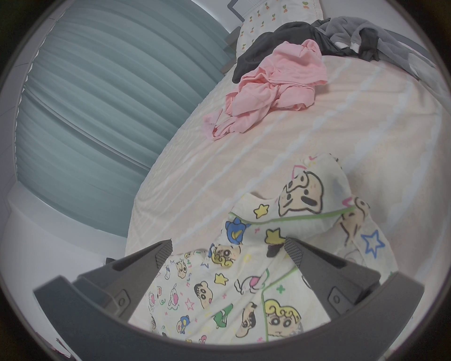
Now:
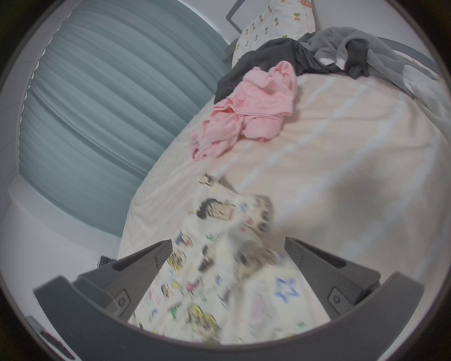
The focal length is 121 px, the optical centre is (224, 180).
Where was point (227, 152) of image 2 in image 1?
[256, 125]
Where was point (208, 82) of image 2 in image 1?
[210, 71]
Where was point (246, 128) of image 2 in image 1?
[280, 97]
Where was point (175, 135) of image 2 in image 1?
[179, 125]
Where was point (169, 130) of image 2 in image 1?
[171, 121]
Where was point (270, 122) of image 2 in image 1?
[306, 90]
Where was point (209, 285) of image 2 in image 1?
[270, 268]
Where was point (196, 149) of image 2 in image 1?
[215, 129]
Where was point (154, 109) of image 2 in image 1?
[155, 101]
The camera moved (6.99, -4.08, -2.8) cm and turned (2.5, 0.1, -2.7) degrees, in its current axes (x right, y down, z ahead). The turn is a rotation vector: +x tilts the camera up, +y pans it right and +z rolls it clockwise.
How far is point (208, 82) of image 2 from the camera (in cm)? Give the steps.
Match in image 1: (210, 71)
Lens distortion: too large to triangulate
Depth ≈ 106.5 cm
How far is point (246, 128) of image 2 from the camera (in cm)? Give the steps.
Match in image 1: (280, 97)
Lens distortion: too large to triangulate
Depth ≈ 22.3 cm
